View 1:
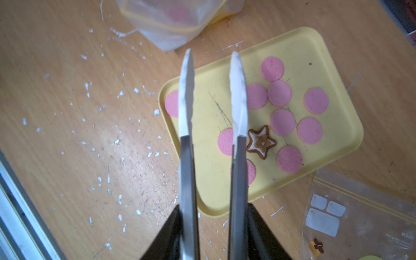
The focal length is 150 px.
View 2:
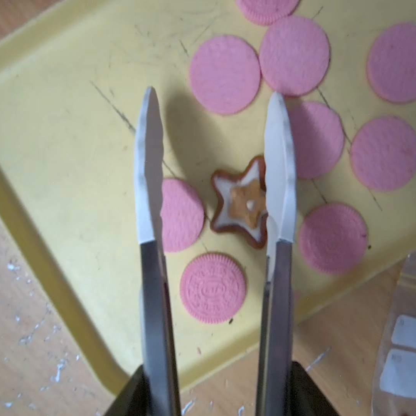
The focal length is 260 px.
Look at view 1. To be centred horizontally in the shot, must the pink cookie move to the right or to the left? left
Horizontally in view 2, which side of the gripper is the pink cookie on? right
